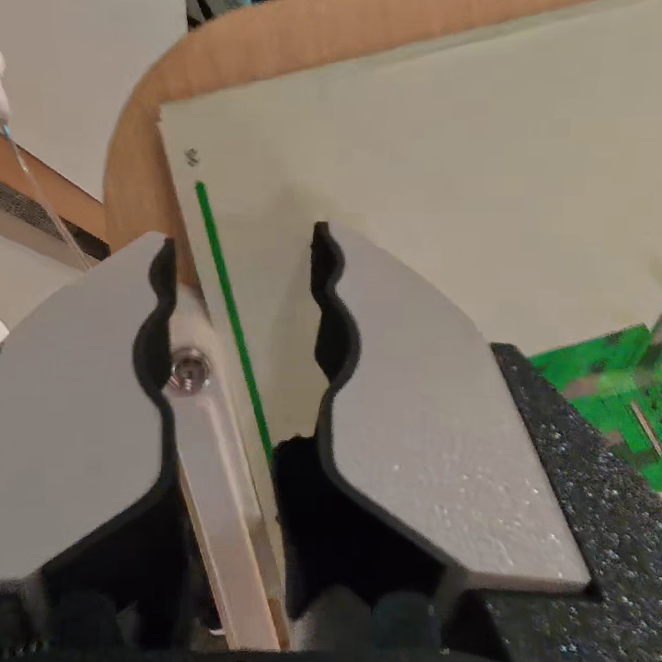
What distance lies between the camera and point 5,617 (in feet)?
0.195

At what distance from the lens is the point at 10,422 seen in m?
0.076

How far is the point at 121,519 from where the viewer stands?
0.222 feet

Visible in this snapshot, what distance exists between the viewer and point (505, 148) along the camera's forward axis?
15.5 cm

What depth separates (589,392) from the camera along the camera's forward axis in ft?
0.597

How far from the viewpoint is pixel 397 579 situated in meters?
0.071

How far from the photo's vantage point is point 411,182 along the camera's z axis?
153 mm
